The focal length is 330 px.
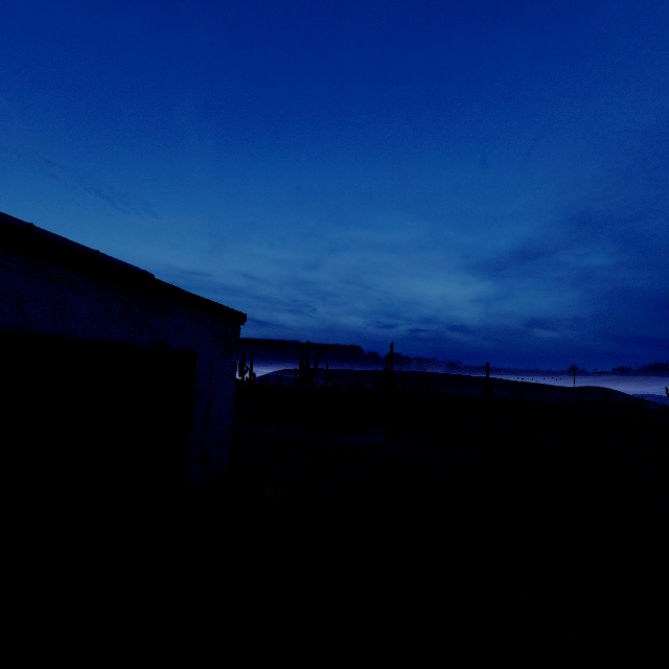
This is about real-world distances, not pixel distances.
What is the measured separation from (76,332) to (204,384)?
2646 mm

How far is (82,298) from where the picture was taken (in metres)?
4.08

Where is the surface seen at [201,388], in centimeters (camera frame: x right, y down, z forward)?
(-252, 102, 632)

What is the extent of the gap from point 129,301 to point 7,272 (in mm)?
1444

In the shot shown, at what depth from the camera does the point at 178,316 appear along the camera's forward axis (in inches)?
223

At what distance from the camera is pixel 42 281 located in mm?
3648

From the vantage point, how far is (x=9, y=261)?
3.36m

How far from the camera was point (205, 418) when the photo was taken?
6.45 m

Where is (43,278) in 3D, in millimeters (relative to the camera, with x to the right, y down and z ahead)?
(-3170, -609, 3643)

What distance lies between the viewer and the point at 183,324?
5820 mm

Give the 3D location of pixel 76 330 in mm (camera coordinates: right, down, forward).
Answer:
(-3096, -44, 4020)

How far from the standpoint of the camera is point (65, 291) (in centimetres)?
388

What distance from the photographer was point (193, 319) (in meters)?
6.05

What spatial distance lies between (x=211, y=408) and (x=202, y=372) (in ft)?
2.63

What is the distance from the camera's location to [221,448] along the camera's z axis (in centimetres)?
698
